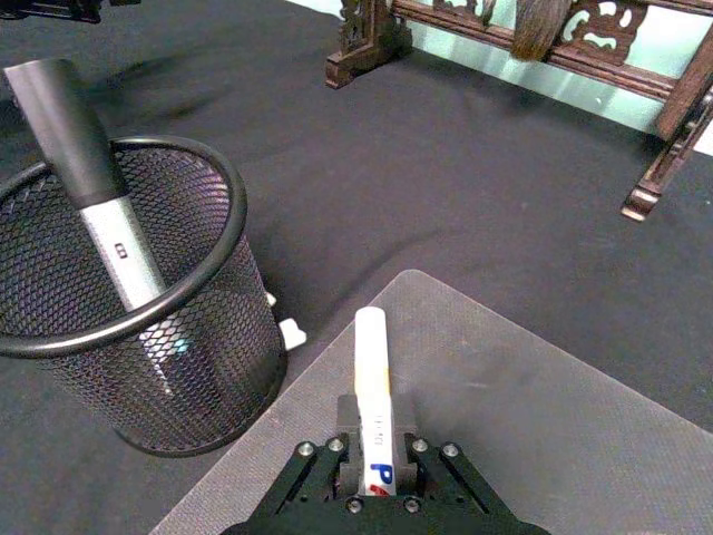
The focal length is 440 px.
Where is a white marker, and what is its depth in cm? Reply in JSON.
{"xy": [372, 387], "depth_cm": 16.1}
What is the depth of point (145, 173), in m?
0.159
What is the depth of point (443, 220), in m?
0.265
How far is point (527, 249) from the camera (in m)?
0.248
